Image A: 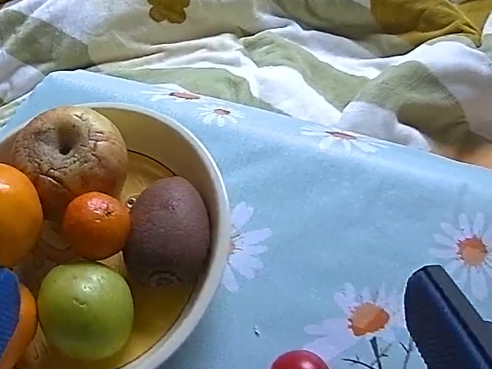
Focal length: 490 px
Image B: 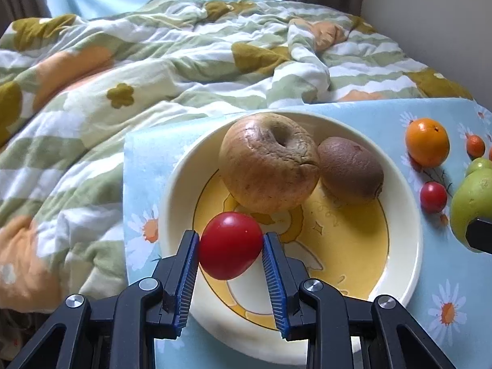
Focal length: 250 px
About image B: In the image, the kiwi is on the right.
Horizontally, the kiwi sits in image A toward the left.
